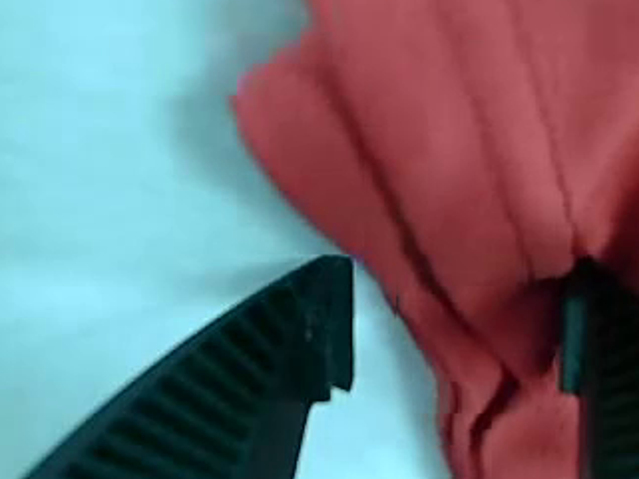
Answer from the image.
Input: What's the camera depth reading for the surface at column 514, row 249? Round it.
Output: approximately 5 inches
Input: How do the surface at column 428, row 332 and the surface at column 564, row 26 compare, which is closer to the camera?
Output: the surface at column 564, row 26
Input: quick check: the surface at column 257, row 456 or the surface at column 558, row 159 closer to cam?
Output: the surface at column 257, row 456
